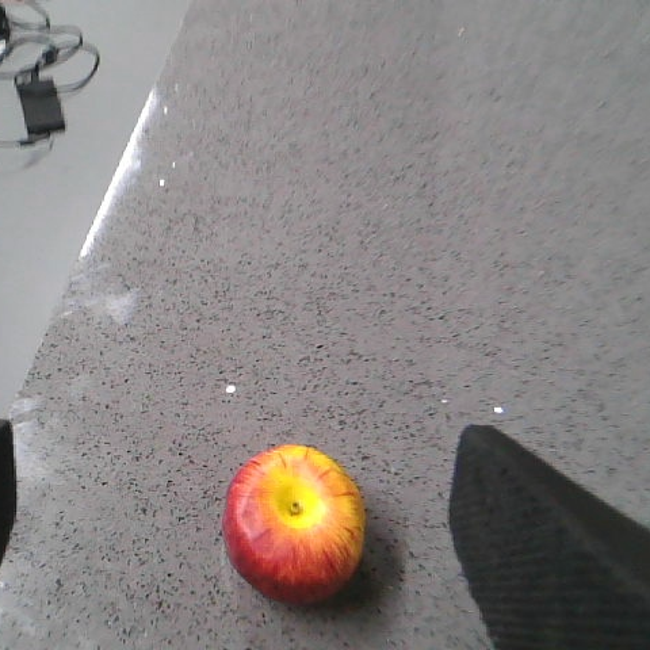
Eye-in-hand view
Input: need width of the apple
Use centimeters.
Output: In reality, the apple is 6.7 cm wide.
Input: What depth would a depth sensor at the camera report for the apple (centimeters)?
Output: The apple appears at a camera distance of 32.0 cm.
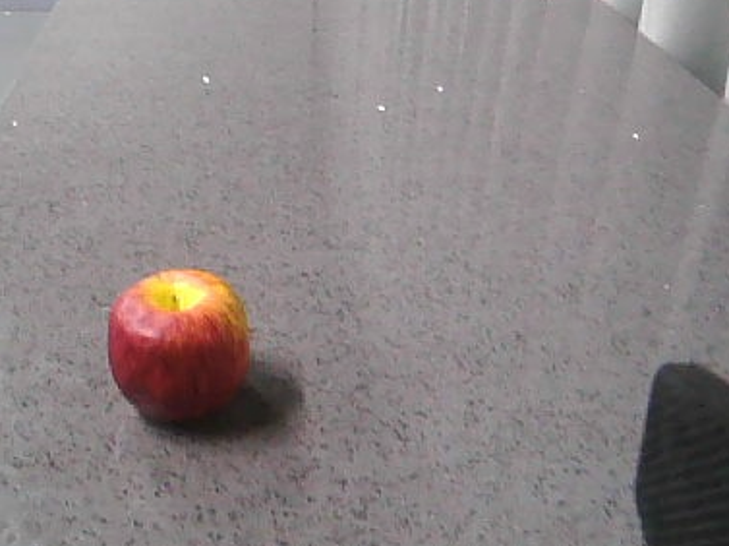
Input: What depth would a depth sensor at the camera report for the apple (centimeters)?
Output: The apple appears at a camera distance of 44.8 cm.
